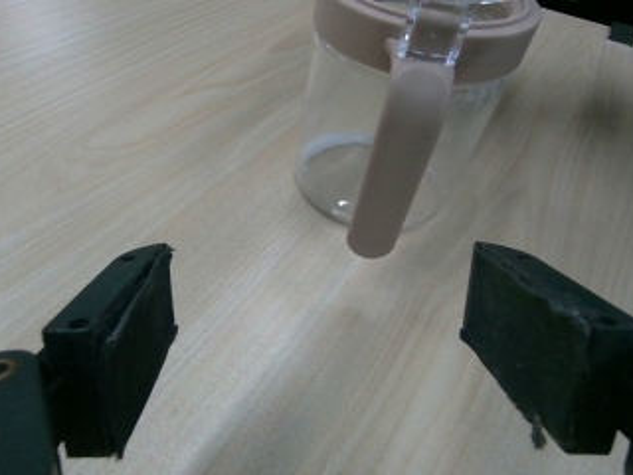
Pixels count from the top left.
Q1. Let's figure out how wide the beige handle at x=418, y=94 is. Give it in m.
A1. 0.017 meters

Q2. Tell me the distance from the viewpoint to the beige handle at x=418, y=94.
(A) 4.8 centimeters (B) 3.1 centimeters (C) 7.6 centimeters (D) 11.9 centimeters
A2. D

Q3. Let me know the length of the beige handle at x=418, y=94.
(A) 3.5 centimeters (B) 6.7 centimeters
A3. B

